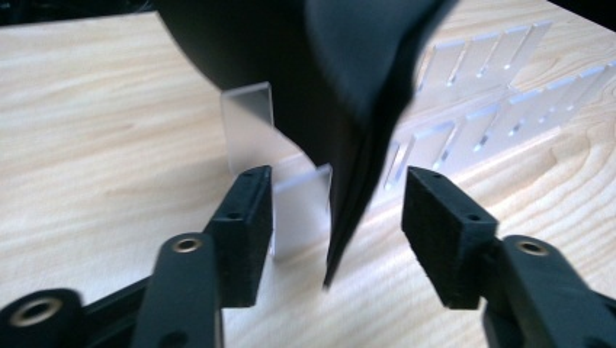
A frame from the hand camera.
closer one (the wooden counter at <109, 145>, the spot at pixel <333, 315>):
the spot at pixel <333, 315>
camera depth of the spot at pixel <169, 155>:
21.5 cm
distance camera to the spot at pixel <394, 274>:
17.8 cm
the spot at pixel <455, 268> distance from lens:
7.4 cm
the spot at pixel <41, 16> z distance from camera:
135.0 cm
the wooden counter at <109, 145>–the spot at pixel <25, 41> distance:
16.7 cm
